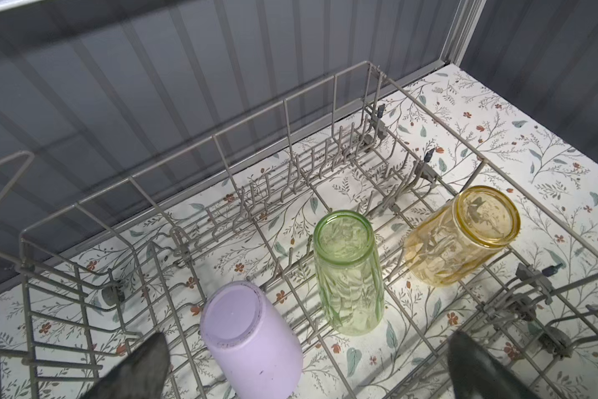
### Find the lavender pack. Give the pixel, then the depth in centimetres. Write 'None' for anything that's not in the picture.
None

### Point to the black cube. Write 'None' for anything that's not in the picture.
None

### Find an amber tumbler. Give the pixel, then the depth in centimetres. Write 'None' for anything that's not in the picture.
456,241, 28.2 centimetres

### Where in the image can you see the green tumbler? Write 'None' for anything that's not in the picture.
349,275

### Give the pixel coordinates of a lilac cup. Write 'None' for anything that's not in the picture.
253,349

